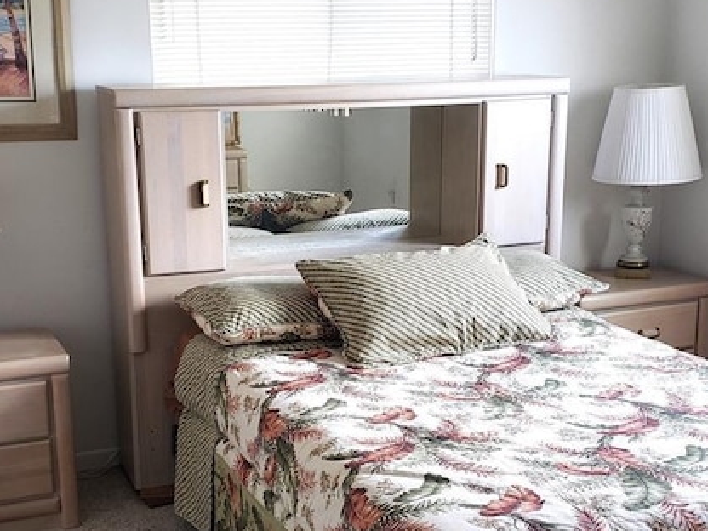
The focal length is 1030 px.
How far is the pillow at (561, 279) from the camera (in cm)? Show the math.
Edge pixels: (504, 249), (595, 294)
True span ~ 32.4 cm
Span in the image = sqrt((595 - 504)**2 + (294 - 249)**2) = 102 px
Distance from the camera = focal length * true span / span in the image = 1030 * 32.4 / 102 = 327.2 cm
